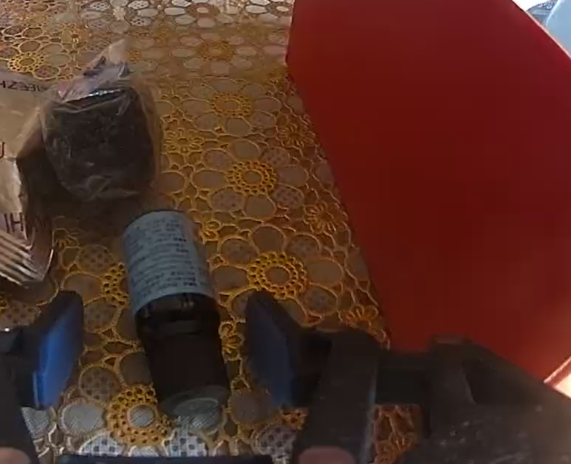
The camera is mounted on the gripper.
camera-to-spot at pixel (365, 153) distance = 19.2 centimeters
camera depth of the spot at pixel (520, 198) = 11.2 centimeters
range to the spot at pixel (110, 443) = 14.2 centimeters
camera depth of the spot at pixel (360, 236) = 20.1 centimeters
